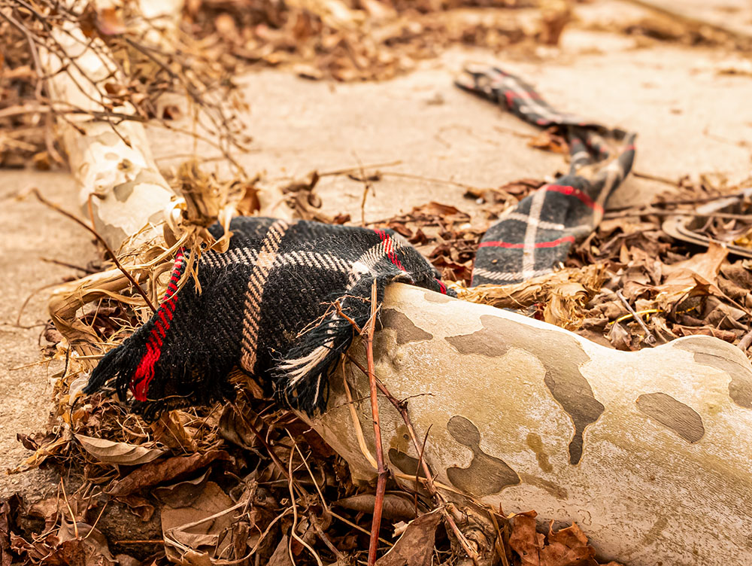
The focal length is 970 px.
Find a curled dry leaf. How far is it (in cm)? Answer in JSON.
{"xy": [164, 471], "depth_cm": 107.2}
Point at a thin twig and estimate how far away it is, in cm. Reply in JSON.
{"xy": [101, 242], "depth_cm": 93.6}
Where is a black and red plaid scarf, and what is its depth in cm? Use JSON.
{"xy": [335, 279], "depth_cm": 102.1}
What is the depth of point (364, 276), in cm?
101.5
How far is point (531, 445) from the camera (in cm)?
94.9
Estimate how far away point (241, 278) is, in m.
1.012
